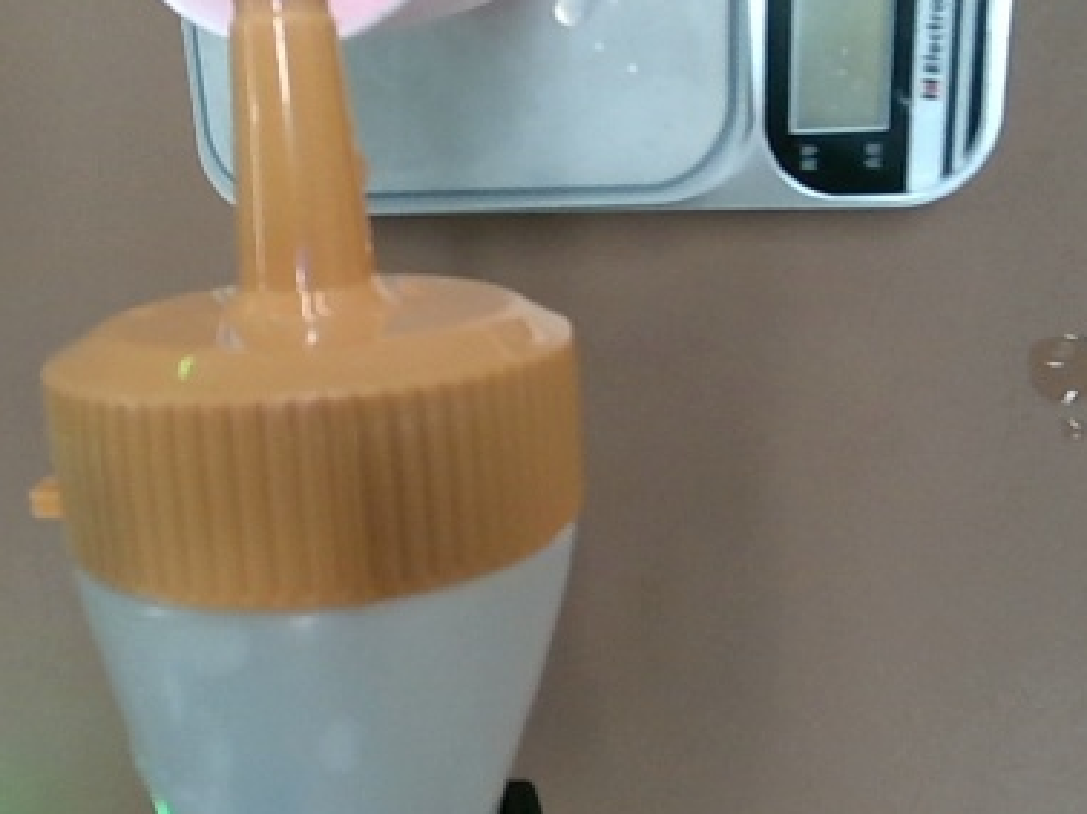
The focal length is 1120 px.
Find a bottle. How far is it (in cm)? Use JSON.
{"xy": [320, 473], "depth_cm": 9.2}
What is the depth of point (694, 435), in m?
0.316
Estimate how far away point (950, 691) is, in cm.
31.2
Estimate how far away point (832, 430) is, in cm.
30.1
